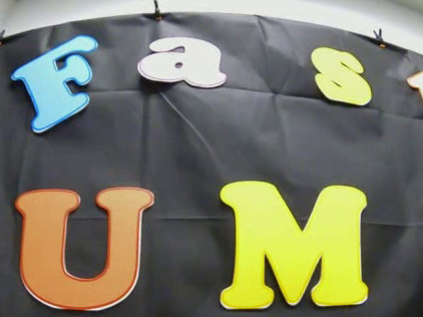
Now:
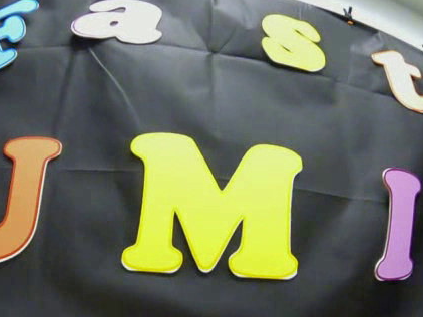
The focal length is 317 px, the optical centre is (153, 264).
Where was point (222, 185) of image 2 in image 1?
[302, 226]
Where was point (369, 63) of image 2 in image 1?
[406, 88]
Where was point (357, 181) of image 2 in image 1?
[411, 209]
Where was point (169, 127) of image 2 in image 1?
[252, 175]
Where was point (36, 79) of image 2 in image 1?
[114, 126]
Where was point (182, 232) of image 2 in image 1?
[272, 271]
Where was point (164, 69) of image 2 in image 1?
[237, 114]
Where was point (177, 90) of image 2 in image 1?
[252, 136]
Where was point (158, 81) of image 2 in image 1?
[234, 127]
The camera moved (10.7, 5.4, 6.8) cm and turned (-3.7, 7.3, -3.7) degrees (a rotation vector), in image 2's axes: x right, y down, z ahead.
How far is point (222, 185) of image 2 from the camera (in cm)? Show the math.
Match in image 1: (302, 226)
Lens distortion: too large to triangulate
Depth ~ 55.0 cm
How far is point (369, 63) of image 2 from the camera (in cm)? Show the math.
Match in image 1: (406, 88)
Lens distortion: too large to triangulate
Depth ~ 54.3 cm
